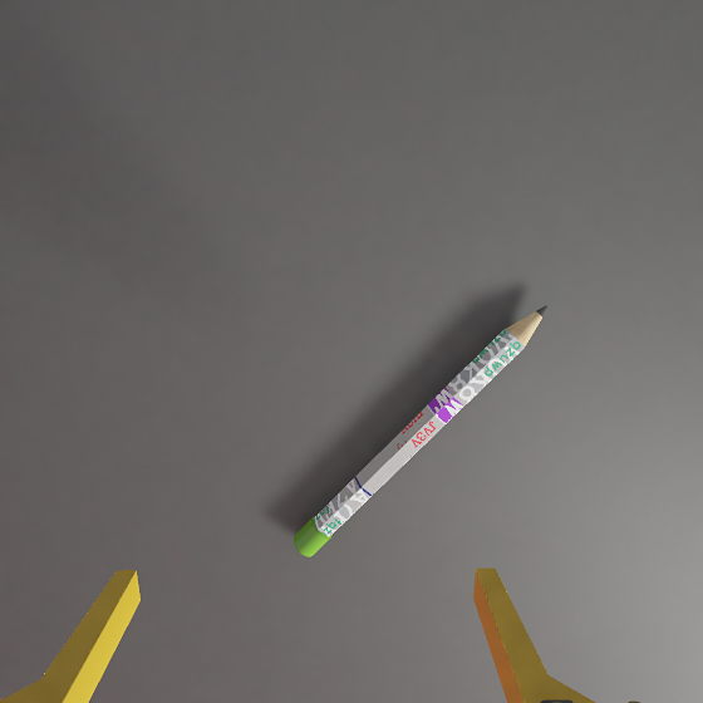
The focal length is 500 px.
The point at 209,613 is how far from the camera (millimetres)? -> approx. 220mm
The point at 559,578 — depth (millimetres)? -> approx. 221mm
What's the distance from my viewpoint to the pencil located at 417,433 (millimetres)? -> approx. 184mm
Is the point at 440,70 out past 97mm from the camera? Yes or no? -> yes
What's the camera's distance to the point at 101,190 (millimetres)? -> approx. 162mm
What's farther from the viewpoint: the point at 150,246 or the point at 196,618? -> the point at 196,618
how far away is the point at 241,615 from the camera in this shot
In millimetres, please. -> approx. 221mm
